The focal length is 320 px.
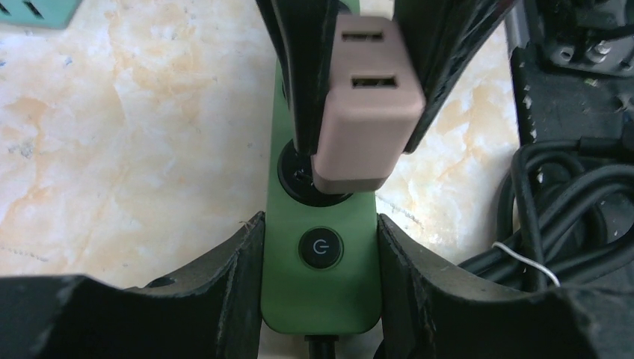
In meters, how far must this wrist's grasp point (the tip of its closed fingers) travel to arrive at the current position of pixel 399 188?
0.051

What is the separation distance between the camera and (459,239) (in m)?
0.165

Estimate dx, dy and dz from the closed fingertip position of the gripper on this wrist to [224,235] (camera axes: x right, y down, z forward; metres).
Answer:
(-0.047, 0.007, 0.006)

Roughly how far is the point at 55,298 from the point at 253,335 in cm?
9.1

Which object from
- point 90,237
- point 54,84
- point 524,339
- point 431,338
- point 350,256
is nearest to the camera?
point 524,339

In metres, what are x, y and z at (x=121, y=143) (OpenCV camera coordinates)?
(-0.106, -0.019, 0.169)

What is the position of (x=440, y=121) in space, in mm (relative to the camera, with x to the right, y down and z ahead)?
(72, -35, 195)

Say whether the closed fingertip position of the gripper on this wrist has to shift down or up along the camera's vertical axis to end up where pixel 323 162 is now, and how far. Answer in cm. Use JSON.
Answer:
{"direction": "up", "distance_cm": 2.4}

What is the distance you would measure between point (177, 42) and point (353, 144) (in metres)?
0.168

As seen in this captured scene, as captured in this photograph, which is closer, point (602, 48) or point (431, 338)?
point (431, 338)

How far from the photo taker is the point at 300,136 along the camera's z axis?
0.093m

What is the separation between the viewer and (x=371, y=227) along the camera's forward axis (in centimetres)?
12.9

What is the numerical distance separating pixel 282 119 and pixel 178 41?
105 millimetres

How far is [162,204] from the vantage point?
0.158 metres

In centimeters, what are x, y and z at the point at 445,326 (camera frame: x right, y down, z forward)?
(2.5, 3.0, 6.5)

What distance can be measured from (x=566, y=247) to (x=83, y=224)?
0.241 meters

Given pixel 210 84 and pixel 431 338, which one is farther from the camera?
pixel 210 84

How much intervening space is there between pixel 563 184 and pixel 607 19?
141 mm

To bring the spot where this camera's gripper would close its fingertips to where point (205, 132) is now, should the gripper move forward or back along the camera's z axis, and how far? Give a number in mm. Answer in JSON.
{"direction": "forward", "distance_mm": 27}

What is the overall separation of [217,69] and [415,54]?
0.472ft

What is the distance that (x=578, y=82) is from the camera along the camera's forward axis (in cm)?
21.6

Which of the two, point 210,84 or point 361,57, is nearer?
point 361,57

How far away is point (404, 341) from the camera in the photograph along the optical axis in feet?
0.318

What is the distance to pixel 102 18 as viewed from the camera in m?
0.202

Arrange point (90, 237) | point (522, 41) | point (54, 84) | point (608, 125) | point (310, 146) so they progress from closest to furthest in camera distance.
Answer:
point (310, 146)
point (90, 237)
point (54, 84)
point (608, 125)
point (522, 41)

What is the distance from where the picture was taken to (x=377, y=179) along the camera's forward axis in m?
0.107

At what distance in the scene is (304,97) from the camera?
8.1cm
